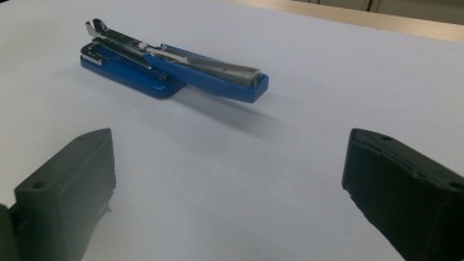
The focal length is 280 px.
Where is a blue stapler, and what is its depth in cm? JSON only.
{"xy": [156, 69], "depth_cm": 24.8}
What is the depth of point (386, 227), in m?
0.074
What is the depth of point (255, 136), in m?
0.205
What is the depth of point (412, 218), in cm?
6.6
